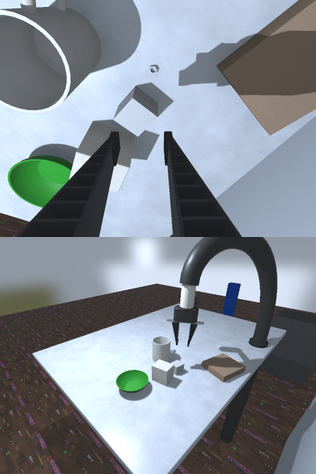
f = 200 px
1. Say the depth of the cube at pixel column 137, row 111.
about 9.3 inches
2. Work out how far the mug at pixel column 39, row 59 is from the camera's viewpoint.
about 9.2 inches
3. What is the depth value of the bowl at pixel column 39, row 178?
about 13.5 inches
